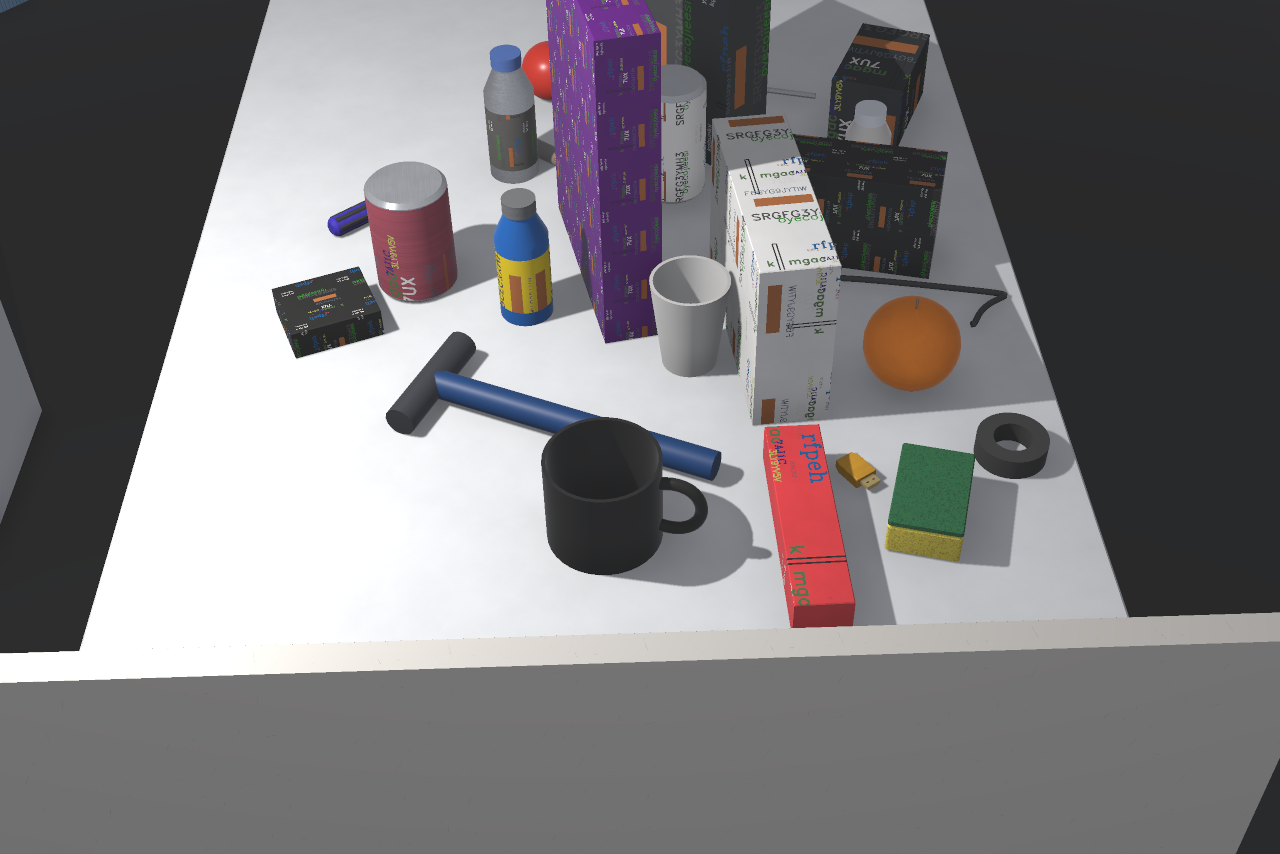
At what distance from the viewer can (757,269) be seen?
3.970ft

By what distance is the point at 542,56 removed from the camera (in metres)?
1.65

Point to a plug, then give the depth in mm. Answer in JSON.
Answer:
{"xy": [857, 471], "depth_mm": 1257}

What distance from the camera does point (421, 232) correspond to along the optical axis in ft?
4.54

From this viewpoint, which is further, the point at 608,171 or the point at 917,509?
the point at 608,171

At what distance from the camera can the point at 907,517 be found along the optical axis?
46.72 inches

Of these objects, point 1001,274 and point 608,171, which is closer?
point 608,171

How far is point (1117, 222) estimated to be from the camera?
3.10 m

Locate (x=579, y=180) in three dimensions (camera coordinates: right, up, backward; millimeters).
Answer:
(-53, 218, -1377)

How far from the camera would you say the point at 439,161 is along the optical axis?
1608mm

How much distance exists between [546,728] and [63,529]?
1.87 metres

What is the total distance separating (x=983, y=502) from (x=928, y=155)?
358 mm

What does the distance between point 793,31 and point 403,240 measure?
0.63 metres

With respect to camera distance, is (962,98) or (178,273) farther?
(962,98)

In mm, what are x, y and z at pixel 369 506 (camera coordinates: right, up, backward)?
(-217, -64, -1251)

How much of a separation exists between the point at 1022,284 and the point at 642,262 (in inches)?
69.87

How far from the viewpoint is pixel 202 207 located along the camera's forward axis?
10.425 ft

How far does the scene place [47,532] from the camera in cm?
252.5
